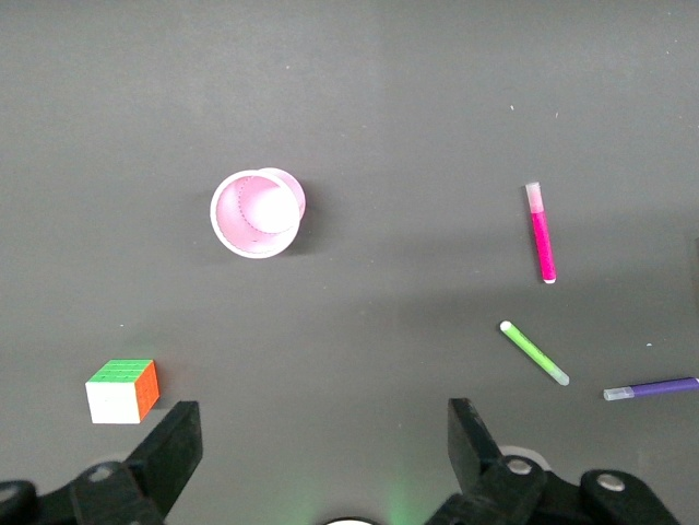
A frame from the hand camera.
[request] the pink cup less than 72 cm from the end effector fingertips
[reply] yes
